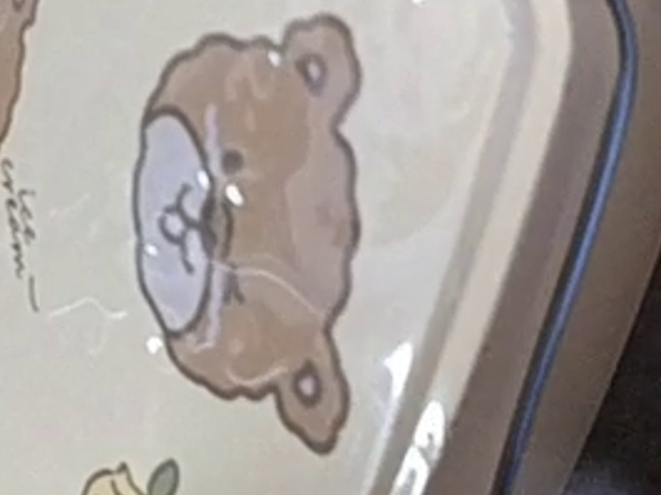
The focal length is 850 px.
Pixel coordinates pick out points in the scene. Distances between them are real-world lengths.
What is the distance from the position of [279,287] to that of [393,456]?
19mm

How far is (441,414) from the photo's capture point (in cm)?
7.1

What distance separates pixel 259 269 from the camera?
0.082 meters

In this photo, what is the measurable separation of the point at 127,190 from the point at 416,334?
0.039 m

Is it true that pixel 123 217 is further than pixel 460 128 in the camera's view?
Yes

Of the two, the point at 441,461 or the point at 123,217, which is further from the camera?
the point at 123,217

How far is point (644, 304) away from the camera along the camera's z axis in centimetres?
11.7

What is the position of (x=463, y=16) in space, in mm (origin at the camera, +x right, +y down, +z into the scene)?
(11, -19, 67)

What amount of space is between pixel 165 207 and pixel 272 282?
0.054 feet

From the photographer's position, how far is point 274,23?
0.259 feet

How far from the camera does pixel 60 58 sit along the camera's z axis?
99 mm

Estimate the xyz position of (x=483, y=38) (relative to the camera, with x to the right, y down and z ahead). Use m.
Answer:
(0.013, -0.017, 0.066)

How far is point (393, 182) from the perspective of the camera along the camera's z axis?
0.072m

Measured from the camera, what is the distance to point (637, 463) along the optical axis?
0.387ft

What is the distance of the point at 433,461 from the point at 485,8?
0.038 metres

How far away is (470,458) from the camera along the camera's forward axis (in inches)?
2.92

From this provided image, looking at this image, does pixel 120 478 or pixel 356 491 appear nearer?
pixel 356 491

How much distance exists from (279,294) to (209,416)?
1.7cm

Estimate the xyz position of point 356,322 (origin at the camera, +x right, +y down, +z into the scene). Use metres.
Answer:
(0.002, 0.007, 0.075)

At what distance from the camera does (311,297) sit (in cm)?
7.8
